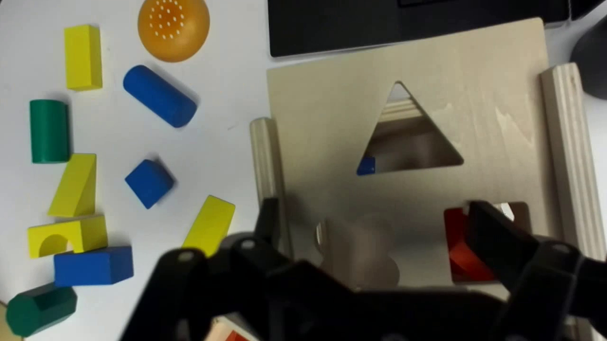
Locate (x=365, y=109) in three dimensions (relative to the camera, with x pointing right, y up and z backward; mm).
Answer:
(28, 30, -165)

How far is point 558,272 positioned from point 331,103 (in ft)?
0.365

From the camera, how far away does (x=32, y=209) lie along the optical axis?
36.6 centimetres

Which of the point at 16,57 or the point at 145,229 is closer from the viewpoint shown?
the point at 145,229

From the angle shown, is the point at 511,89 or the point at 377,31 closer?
the point at 511,89

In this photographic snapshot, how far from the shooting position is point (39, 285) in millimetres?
364

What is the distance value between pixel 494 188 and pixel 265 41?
9.25 inches

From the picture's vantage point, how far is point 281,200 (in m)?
0.167

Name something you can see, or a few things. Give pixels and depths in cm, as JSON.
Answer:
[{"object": "blue rod-shaped block", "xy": [160, 95], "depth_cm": 30.4}, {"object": "orange dome-shaped block", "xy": [174, 29], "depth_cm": 31.3}]

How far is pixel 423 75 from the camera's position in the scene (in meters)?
0.161

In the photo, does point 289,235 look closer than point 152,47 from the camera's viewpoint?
Yes

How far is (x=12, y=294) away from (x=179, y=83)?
29.2 cm

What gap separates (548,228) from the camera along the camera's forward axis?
0.149m

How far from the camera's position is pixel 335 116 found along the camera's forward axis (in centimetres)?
16.8

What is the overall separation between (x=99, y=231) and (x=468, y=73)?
13.50 inches

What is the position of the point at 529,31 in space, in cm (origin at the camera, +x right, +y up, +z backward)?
(9.8, 6.2, -15.2)

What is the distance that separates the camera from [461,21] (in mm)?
270

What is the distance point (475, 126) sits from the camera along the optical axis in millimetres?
156
